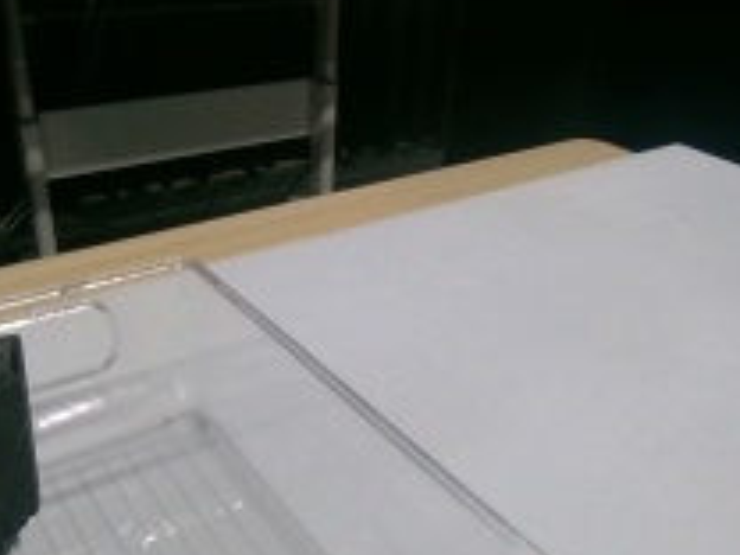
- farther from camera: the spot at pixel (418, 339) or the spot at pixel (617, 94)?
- The spot at pixel (617, 94)
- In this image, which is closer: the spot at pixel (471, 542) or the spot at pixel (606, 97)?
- The spot at pixel (471, 542)
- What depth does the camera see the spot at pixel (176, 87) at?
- 76.7 inches
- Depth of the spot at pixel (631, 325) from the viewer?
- 17.4 inches
